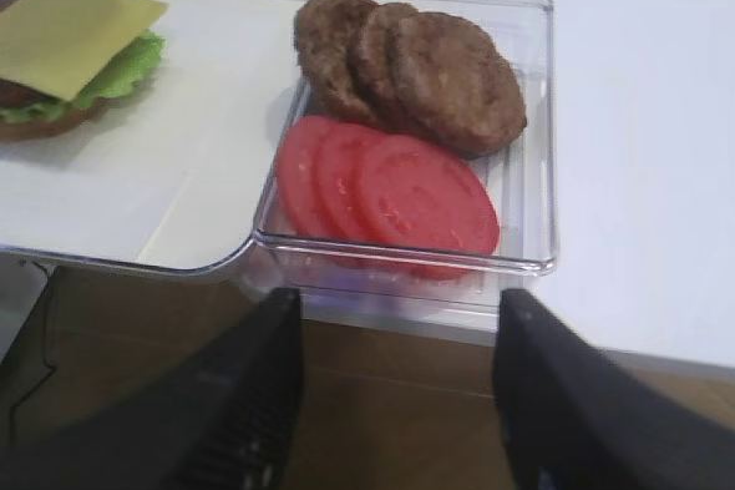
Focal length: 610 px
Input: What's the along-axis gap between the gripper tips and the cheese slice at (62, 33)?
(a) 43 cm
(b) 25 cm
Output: (b) 25 cm
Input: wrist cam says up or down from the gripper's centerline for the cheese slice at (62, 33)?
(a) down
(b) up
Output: (b) up
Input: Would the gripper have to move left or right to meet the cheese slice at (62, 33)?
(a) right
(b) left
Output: (b) left
